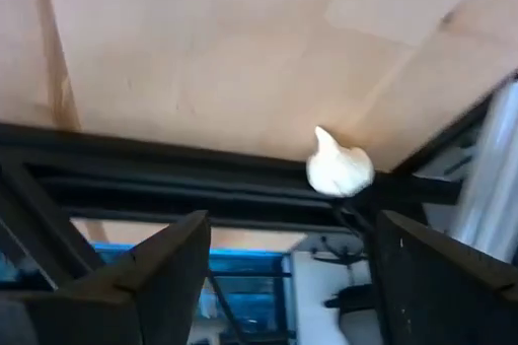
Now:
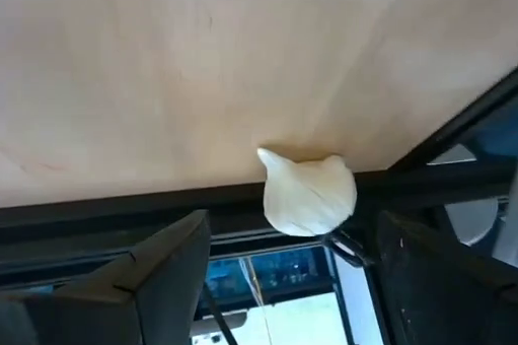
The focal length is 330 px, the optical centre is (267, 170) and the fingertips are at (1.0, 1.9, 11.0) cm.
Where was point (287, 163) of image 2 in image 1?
[333, 141]
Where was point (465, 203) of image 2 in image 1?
[435, 204]
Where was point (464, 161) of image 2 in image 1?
[436, 179]
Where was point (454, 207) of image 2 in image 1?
[429, 207]
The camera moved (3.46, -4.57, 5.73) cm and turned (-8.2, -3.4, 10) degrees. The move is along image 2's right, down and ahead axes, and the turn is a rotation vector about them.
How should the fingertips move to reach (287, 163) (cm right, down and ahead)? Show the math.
Match in image 1: (333, 141)
Lens distortion: small
Without the rotation = (333, 141) rotated by (8.2, 3.4, -10) degrees = (345, 79)
Parallax in y = 79 - 163 = -84 px
Pixels from centre = 79 - 170 = -91 px
Depth = (focal length × move down - pixels from centre × move ahead) / parallax = (330 × (-4.57) - (-91) × 5.73) / (-84) = (-1508.1 - (-521.43)) / (-84) = -986.67 / (-84) = 11.7 cm
Right of the camera = (x - centre x) × depth / focal length = (287 - 267) × 11.7 / 330 = 0.7 cm
Down from the camera = (y - centre y) × depth / focal length = (163 - 170) × 11.7 / 330 = -0.2 cm
Offset = (right, down, depth) - fingertips = (0.7, -0.2, 11.7) - (1.0, 1.9, 11.0) = (-0.3, -2.1, 0.7) cm
Would the fingertips close on that exact spot? no
